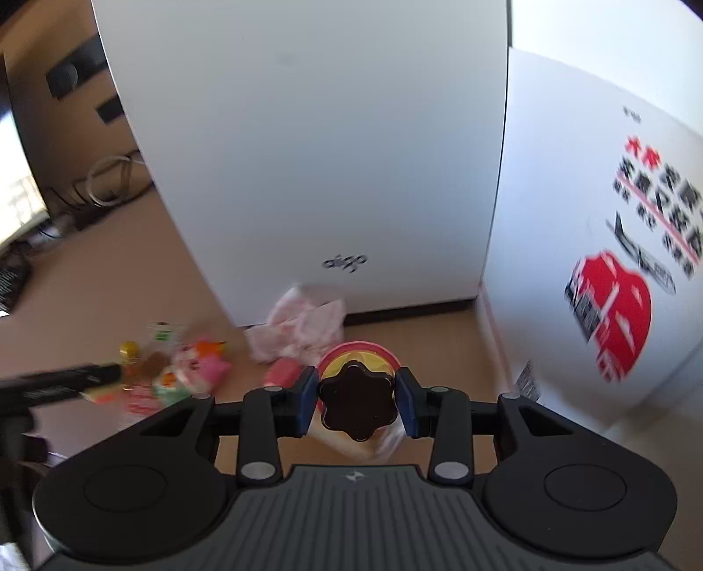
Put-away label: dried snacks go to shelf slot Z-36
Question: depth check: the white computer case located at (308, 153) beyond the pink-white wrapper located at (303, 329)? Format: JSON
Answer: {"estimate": false}

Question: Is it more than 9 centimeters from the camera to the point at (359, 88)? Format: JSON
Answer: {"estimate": true}

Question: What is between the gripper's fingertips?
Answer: A dark, round, ridged object

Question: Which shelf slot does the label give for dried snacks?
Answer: Z-36

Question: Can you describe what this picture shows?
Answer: A black gripper with blue fingertips is at a dark, ridged object on a brown tabletop, with colourful wrappers nearby and a large white case marked "aigo" behind.

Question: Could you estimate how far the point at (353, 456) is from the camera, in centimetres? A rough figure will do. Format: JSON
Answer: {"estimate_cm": 22}

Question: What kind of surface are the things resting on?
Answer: A brown tabletop

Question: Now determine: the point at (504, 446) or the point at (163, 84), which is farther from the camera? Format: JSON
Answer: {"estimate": "point at (163, 84)"}

